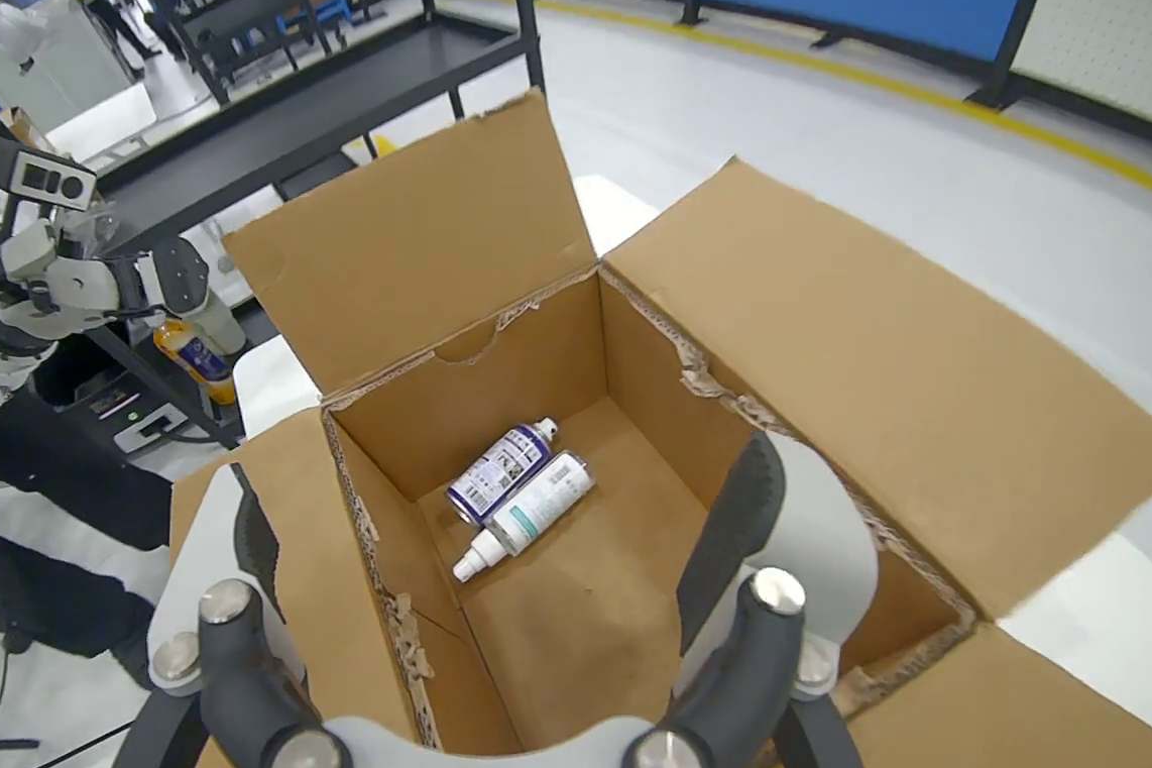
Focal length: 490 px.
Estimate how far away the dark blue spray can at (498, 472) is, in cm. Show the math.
True size ≈ 11.5 cm
Opposite edges: (459, 513), (551, 420)
Size in the image = √((551 - 459)² + (513 - 420)²) = 131 px
Depth = focal length × true size / size in the image = 490 × 11.5 / 131 = 43.0 cm
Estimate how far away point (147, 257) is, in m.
0.372
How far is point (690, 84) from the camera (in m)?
2.094
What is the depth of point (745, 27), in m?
2.319
